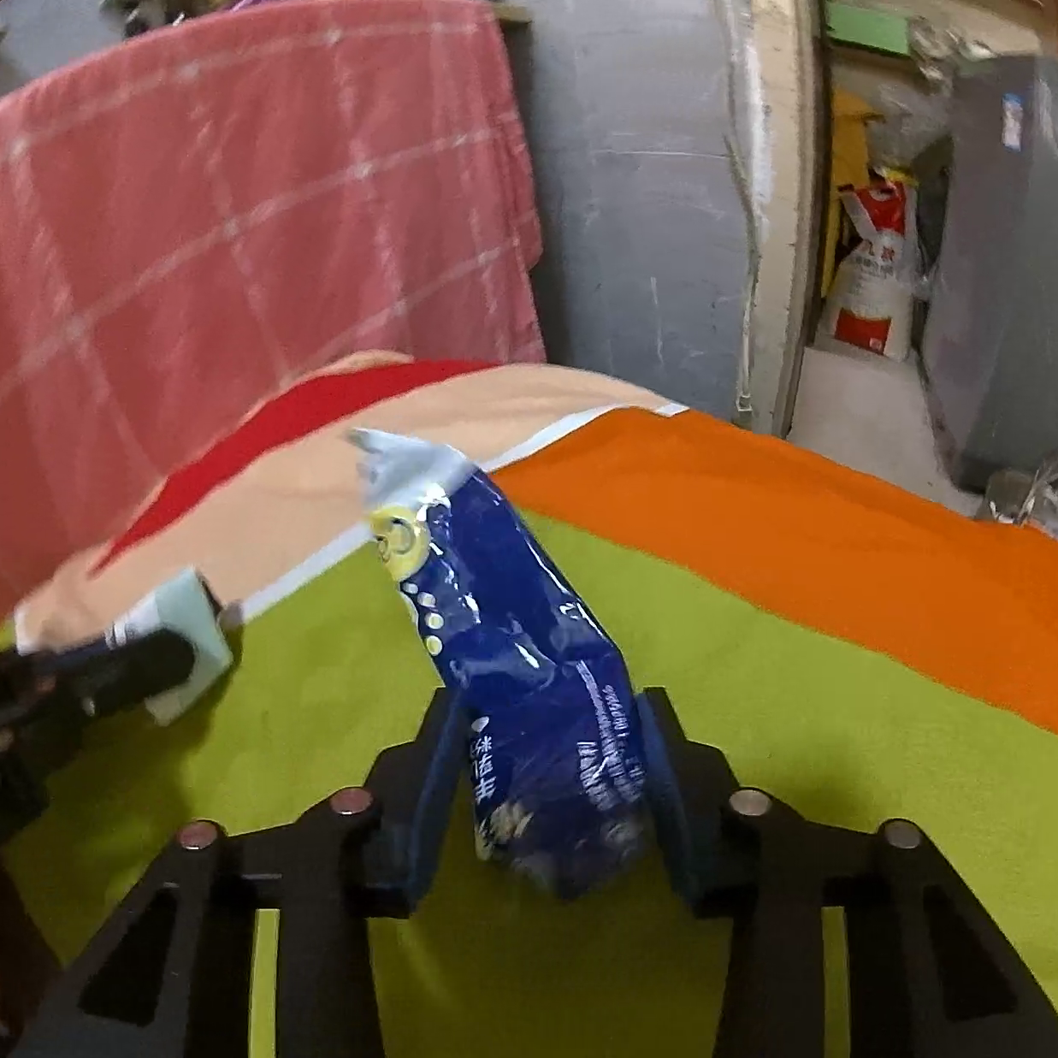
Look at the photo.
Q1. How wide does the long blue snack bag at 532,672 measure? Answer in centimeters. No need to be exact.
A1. Around 4cm across.

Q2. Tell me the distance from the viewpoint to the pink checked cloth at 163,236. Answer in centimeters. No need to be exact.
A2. 17cm.

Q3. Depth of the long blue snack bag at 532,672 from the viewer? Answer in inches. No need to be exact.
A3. It's 5in away.

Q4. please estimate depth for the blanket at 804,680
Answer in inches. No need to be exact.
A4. 5in or so.

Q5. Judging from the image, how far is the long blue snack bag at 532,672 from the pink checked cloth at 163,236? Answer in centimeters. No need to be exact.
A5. They're about 27cm apart.

